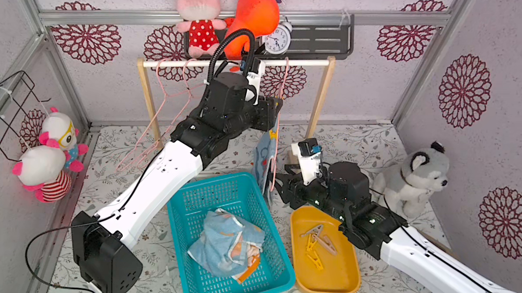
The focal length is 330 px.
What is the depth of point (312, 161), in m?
0.657
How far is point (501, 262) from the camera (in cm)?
81.0
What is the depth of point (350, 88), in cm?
115.6
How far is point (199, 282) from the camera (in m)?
0.866
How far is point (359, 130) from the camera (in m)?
1.225
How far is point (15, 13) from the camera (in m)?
0.875
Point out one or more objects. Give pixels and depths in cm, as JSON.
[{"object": "beige clothespin", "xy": [324, 240], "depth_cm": 92.0}, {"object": "yellow clothespin in tray", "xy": [314, 257], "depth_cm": 89.3}, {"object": "grey clothespin", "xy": [316, 229], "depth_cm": 94.8}, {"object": "white orange patterned towel", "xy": [253, 252], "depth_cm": 89.1}, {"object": "white alarm clock", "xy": [277, 43], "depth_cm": 91.9}, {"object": "white pink plush toy", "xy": [41, 170], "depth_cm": 86.8}]
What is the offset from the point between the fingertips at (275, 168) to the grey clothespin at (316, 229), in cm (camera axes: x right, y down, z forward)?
14.6, 18.5, 18.4
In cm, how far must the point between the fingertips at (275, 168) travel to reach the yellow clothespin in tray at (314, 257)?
30.6
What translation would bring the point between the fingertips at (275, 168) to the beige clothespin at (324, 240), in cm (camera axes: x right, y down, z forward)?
16.2, 21.0, 15.6
